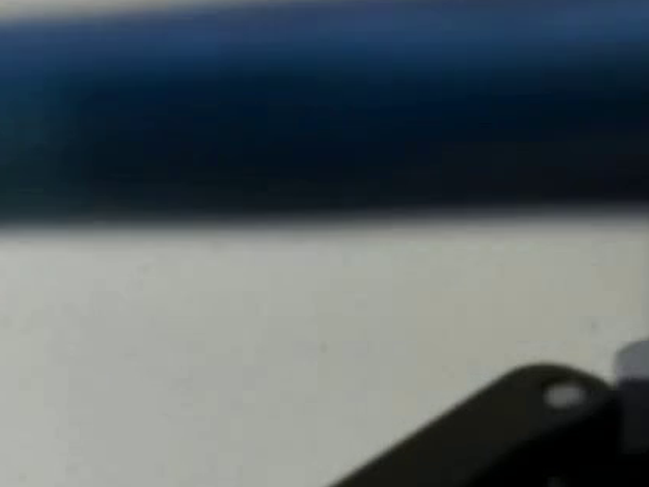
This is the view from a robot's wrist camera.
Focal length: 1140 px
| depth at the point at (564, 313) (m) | 0.17 |
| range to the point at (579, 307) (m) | 0.17 |
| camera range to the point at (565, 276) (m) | 0.17 |
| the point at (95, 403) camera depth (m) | 0.18 |
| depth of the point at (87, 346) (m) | 0.18 |
